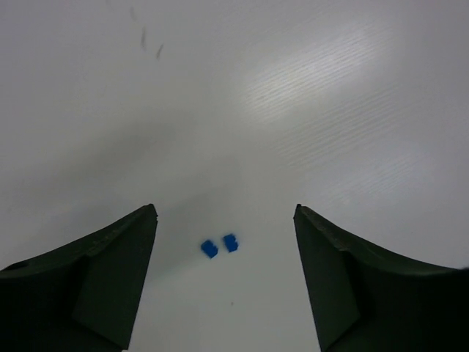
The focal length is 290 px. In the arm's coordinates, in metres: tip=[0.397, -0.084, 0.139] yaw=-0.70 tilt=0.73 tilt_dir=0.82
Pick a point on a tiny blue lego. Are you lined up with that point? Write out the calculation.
Tiny blue lego: at (209, 248)
Going straight down, the gripper lands at: (223, 176)
Gap right in the picture ~ -0.016 m
Gap up in the picture ~ -0.074 m
Picture right, in the arm's axes = (cos(yaw), sin(yaw)) = (cos(-0.70), sin(-0.70)) = (0.765, -0.644)
Picture up, in the arm's axes = (-sin(yaw), cos(yaw)) = (0.644, 0.765)
Move = gap right * picture right + gap up * picture up = -0.016 * (0.765, -0.644) + (-0.074) * (0.644, 0.765) = (-0.060, -0.046) m
Goal = tip + move = (0.397, -0.084) + (-0.060, -0.046) = (0.337, -0.130) m
Length of the move = sqrt((-0.060)**2 + (-0.046)**2) = 0.076 m
Lined up (within 0.02 m)? 0.076 >= 0.02, so no
